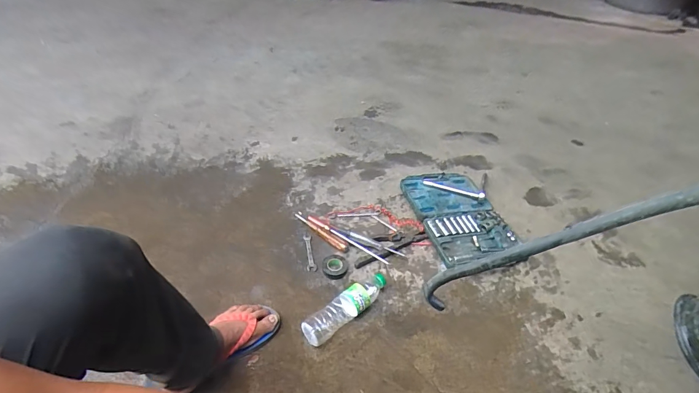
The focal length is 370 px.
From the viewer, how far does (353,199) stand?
113.5 centimetres

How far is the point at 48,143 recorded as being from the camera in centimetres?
124.7

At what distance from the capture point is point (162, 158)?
1223 mm

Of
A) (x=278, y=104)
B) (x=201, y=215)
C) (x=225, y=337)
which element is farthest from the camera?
(x=278, y=104)

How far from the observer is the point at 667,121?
4.624ft

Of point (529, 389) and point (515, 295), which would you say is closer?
point (529, 389)

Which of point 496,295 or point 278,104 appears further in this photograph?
point 278,104

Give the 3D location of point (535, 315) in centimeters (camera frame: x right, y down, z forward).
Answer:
(42.6, 27.4, 85.4)

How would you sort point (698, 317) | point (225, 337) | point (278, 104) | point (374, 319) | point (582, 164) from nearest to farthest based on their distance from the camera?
point (698, 317) → point (225, 337) → point (374, 319) → point (582, 164) → point (278, 104)

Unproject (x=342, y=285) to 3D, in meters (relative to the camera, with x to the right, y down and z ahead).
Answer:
(-0.017, 0.214, 0.890)

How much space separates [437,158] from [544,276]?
53.3cm

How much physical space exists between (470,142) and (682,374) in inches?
34.18

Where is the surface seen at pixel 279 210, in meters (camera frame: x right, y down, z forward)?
(-0.203, 0.042, 1.076)

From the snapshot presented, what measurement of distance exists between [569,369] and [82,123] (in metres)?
1.63

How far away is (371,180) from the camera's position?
1.20m

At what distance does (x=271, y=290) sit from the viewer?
874 mm

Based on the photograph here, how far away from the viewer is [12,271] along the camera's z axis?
308mm

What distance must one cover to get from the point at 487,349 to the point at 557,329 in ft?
0.58

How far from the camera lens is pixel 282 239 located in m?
0.98

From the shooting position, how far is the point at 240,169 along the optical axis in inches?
47.44

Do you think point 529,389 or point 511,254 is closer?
point 511,254

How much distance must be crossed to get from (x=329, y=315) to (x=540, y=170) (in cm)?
90.2

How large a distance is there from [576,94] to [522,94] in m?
0.23
